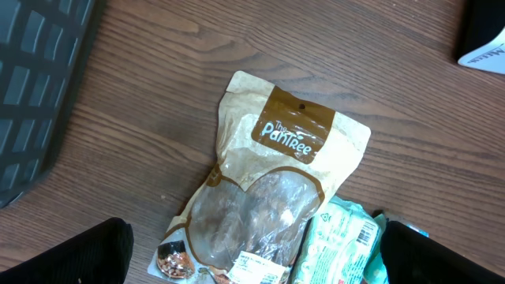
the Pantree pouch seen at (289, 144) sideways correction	3.6 cm to the right
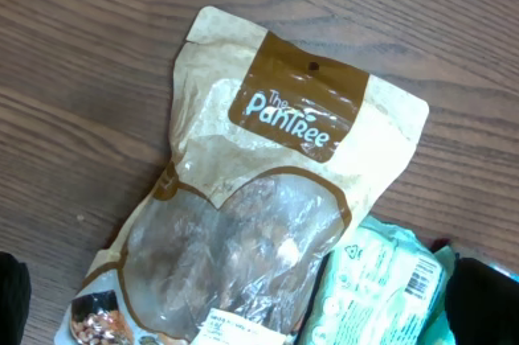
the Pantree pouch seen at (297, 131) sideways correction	3.9 cm to the right
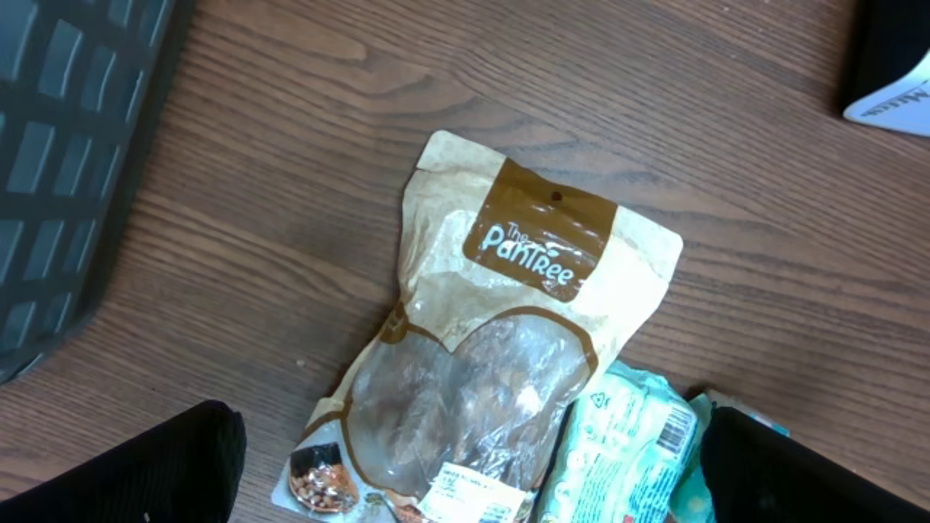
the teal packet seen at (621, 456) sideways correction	8.9 cm to the right
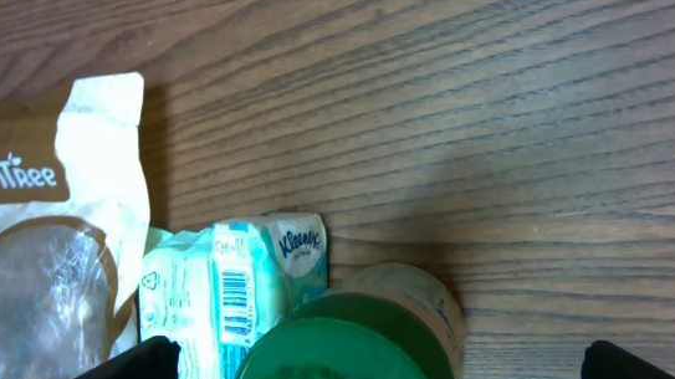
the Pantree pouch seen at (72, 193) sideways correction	16.3 cm to the left
